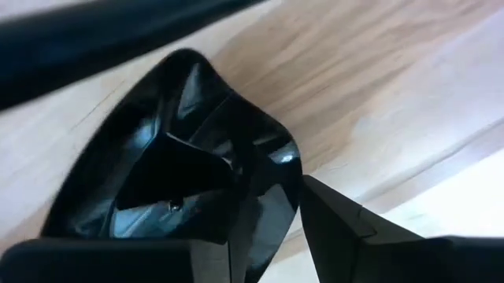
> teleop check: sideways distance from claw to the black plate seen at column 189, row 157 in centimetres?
3.7 cm to the left.
